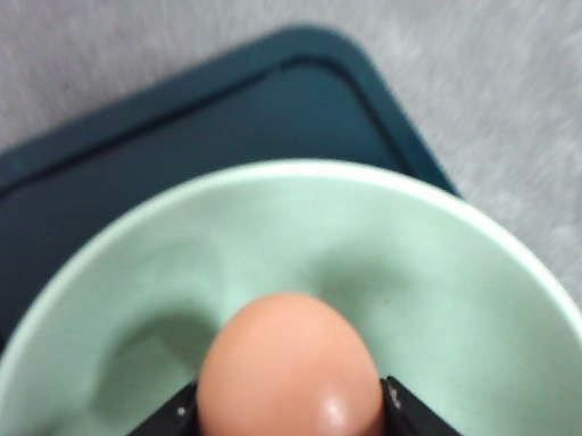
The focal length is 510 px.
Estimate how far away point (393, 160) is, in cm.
18.7
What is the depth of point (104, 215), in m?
0.171
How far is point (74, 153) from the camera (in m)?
0.171
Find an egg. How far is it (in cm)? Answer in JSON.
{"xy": [290, 392], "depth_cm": 10.4}
